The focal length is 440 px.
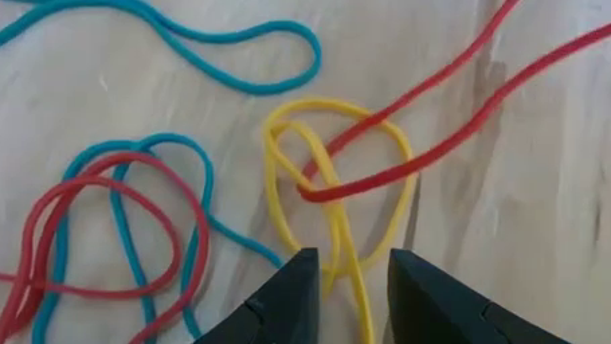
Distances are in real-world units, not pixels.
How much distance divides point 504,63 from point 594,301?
0.274 ft

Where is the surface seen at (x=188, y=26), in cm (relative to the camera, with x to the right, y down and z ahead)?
(-4.0, -5.0, 15.5)

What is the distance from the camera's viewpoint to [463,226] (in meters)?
0.129

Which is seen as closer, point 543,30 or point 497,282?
point 497,282

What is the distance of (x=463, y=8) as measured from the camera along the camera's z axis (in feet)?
0.537

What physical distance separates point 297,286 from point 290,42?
3.88 inches

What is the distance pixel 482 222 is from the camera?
130mm

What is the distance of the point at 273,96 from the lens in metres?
0.145

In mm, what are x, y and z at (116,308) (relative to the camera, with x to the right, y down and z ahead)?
(-51, 37, 117)

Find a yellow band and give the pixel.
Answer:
[345, 231]

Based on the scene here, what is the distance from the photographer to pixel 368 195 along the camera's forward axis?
5.20 inches

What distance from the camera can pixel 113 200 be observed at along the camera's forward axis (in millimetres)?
128

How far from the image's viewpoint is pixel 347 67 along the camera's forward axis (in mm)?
151

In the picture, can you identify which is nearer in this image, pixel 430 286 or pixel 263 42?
pixel 430 286

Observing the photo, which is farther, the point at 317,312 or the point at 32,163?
the point at 32,163

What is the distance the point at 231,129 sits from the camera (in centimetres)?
14.0

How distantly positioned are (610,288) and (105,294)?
143mm
